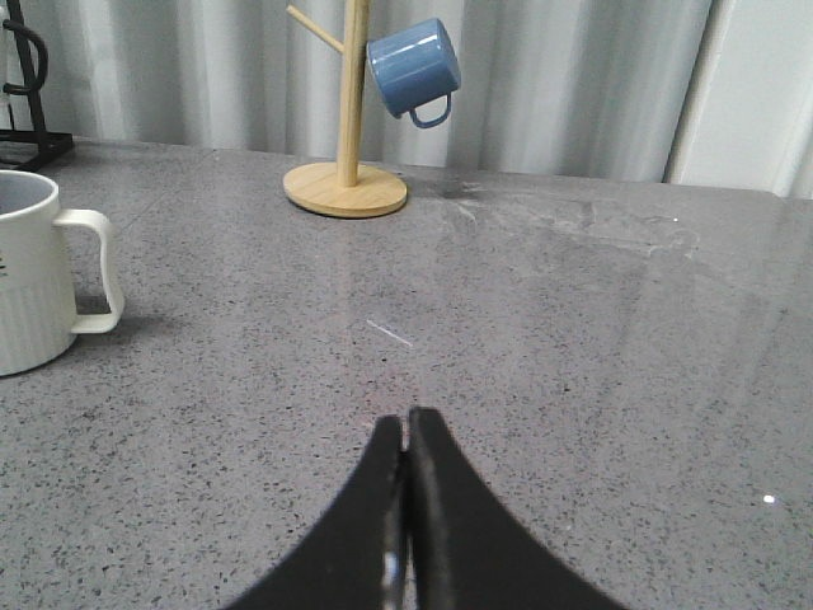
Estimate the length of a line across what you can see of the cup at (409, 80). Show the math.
True size: about 7.3 cm
Endpoints: (380, 92), (456, 63)
Apparent size = sqrt((456 - 380)^2 + (92 - 63)^2) = 81 px
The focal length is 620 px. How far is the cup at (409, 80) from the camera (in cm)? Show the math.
Distance from the camera = focal length * true size / apparent size = 620 * 7.3 / 81 = 55.9 cm
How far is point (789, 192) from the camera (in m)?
0.736
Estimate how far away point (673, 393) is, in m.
0.376
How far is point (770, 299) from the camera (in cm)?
49.9
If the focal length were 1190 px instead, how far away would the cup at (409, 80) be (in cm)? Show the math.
Distance from the camera = focal length * true size / apparent size = 1190 * 7.3 / 81 = 107.2 cm
